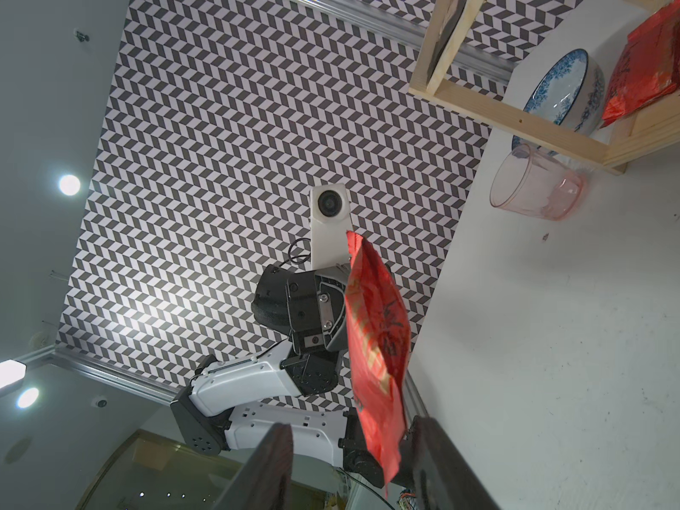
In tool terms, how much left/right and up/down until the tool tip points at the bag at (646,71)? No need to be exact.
26cm to the right and 12cm up should do it.
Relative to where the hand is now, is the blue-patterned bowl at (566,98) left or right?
It's right for the blue-patterned bowl at (566,98).
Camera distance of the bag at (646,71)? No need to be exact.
It's 24cm away.
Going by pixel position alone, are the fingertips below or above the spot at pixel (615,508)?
In the picture, the fingertips are above the spot at pixel (615,508).
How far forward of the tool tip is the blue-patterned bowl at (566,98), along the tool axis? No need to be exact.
About 31cm, forward only.
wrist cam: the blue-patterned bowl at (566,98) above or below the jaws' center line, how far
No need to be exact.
Jog 10cm up.
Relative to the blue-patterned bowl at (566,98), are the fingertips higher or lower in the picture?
In the picture, the fingertips appear lower than the blue-patterned bowl at (566,98).
